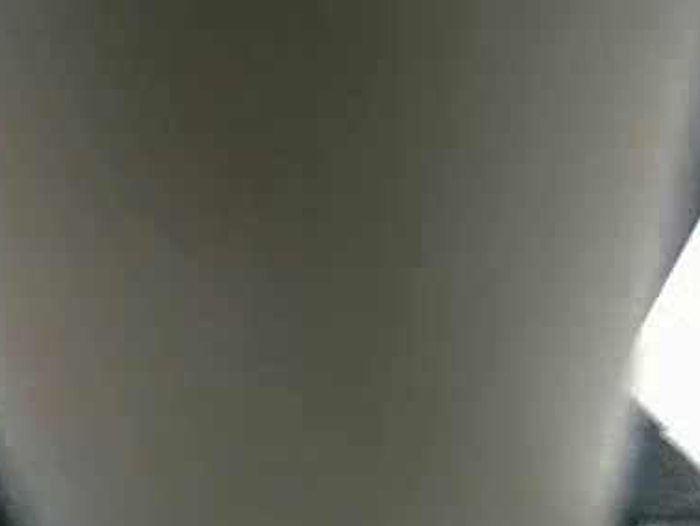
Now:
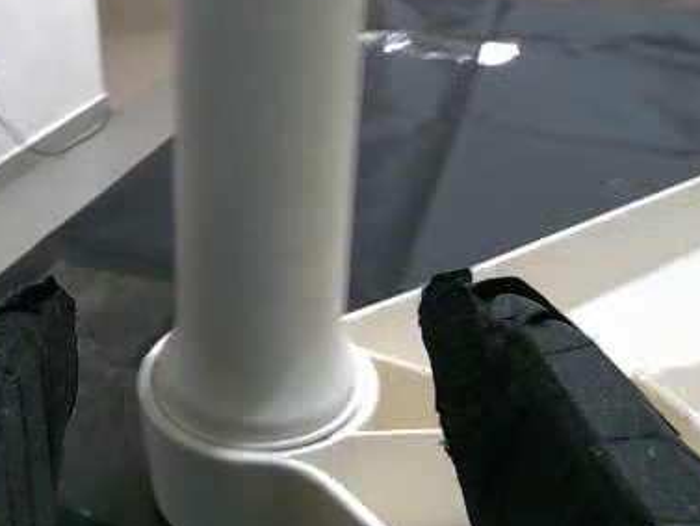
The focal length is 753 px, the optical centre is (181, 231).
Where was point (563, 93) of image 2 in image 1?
hidden
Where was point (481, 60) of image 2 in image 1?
hidden
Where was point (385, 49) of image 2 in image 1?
hidden
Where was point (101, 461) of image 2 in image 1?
out of view
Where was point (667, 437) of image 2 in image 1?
on the gripper
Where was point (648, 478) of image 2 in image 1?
on the gripper
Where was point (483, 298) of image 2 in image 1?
on the gripper
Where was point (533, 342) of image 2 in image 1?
on the gripper
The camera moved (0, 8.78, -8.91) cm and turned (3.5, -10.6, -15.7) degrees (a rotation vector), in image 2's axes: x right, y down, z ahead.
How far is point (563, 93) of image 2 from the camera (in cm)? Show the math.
In image 1: hidden, so can't triangulate
Estimated depth ≈ 44.6 cm
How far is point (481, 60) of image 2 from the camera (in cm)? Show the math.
In image 1: hidden, so can't triangulate
Estimated depth ≈ 50.9 cm
